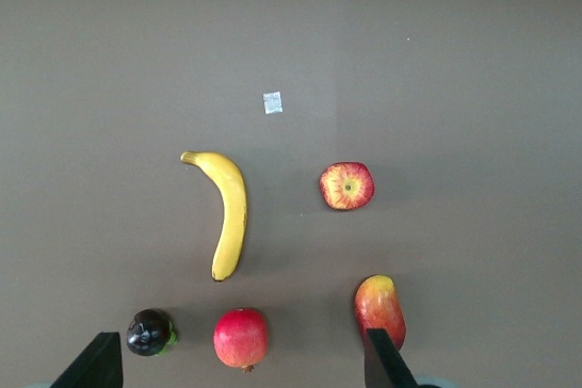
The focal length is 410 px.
Moving straight along its axis, the tool tip reaches the level of the red pomegranate @ (242,336) after 37.8 cm.
Horizontally, the red apple @ (345,186) is offset from the gripper to the right.
The lateral move that lines the hand up with the red-yellow mango @ (378,309) is 15.5 cm to the right.
The Euclidean distance from the gripper fingertips to the yellow banana @ (226,212) is 41.9 cm.
The along-axis distance from the fingertips to the red-yellow mango @ (378,309) works out to 38.6 cm.
Taken left-right from the claw, the red pomegranate @ (242,336) is located 3.0 cm to the left.
Ignoring sideways offset, the red apple @ (345,186) is ahead of the fingertips along the gripper's axis by 38.9 cm.
